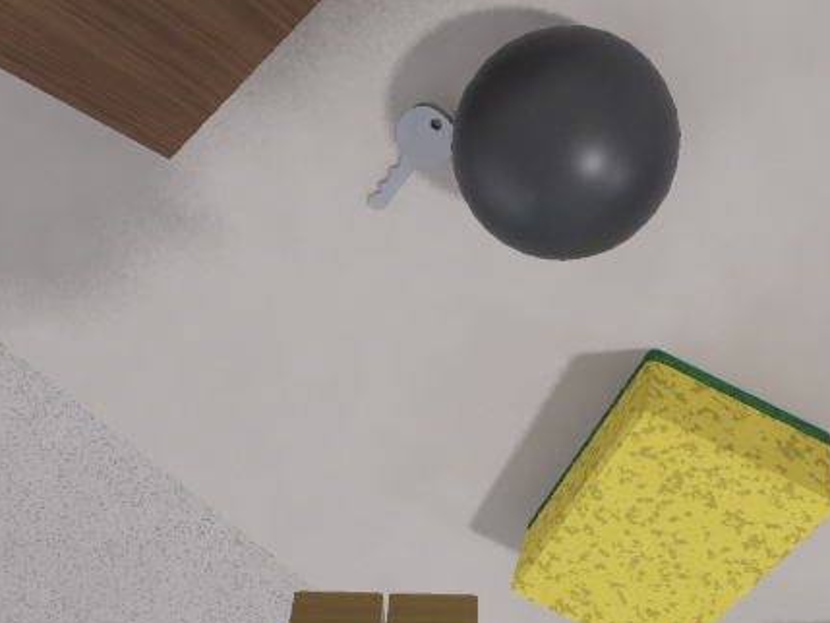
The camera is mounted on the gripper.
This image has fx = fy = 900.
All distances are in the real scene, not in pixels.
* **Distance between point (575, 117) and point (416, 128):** 8.6 centimeters
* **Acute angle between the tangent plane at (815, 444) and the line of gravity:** 2°
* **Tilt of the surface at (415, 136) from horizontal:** 0°
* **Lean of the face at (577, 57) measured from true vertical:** 21°
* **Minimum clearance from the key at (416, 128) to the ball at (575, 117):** 1.9 centimeters
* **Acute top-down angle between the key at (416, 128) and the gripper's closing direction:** 55°
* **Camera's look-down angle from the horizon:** 52°
